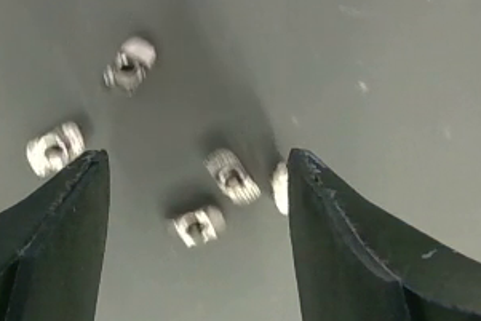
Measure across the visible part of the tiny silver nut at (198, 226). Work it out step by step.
True span ≈ 1.3 cm
Endpoints: (176, 234), (223, 218)
Span in the image = √((223 − 176)² + (234 − 218)²) = 50 px
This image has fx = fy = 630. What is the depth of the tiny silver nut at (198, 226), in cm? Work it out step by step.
Distance = focal length × true span ÷ span in the image = 630 × 1.3 ÷ 50 = 16.4 cm
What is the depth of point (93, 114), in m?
0.157
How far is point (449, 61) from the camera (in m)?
0.155
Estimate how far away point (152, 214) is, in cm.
16.5
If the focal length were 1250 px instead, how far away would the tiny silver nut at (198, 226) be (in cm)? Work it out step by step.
Distance = focal length × true span ÷ span in the image = 1250 × 1.3 ÷ 50 = 32.5 cm
